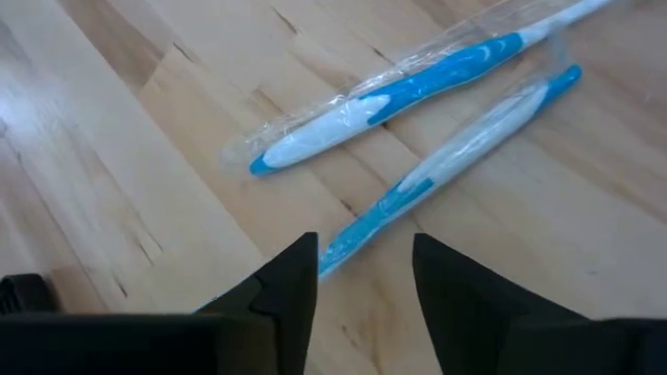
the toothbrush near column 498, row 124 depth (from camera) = 12 cm.
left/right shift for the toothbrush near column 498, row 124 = Right by 5 cm.
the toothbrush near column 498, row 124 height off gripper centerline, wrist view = Up by 4 cm.
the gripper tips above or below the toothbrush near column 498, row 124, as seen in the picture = Below.
